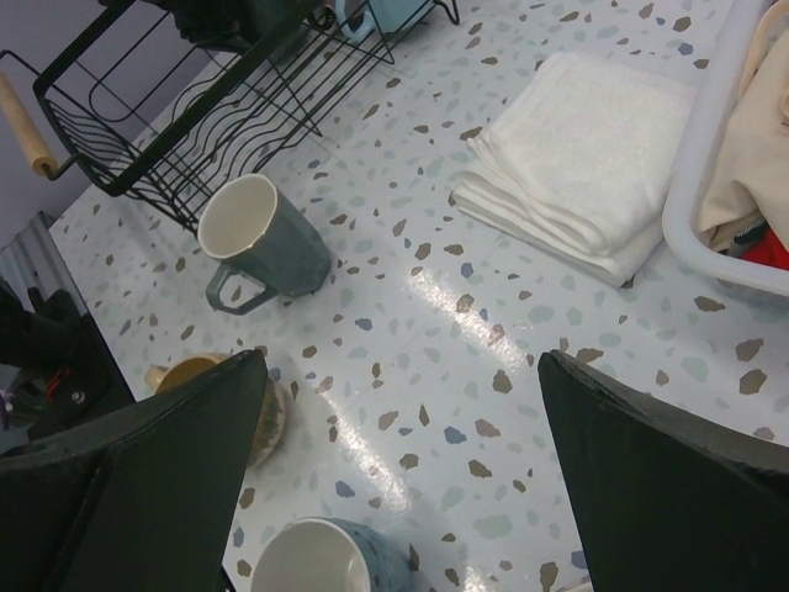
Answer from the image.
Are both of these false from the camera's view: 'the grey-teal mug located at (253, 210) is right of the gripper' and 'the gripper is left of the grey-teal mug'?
yes
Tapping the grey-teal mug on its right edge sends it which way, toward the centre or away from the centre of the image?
away from the centre
